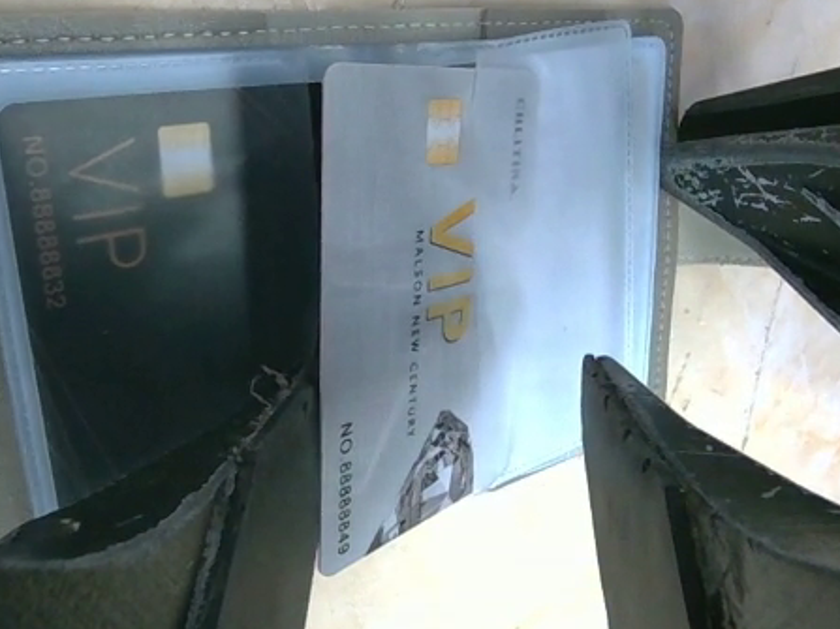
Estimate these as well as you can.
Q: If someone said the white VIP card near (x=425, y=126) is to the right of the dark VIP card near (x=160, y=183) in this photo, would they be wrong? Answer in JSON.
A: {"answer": "no"}
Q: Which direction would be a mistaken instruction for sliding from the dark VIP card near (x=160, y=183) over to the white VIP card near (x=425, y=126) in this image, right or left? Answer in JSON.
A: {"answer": "left"}
